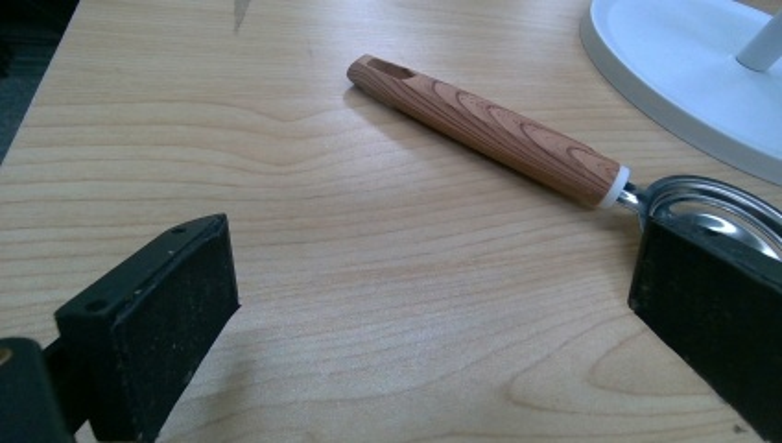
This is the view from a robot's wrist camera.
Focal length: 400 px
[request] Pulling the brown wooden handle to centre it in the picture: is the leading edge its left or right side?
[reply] left
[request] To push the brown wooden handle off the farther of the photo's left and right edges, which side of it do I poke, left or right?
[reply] right
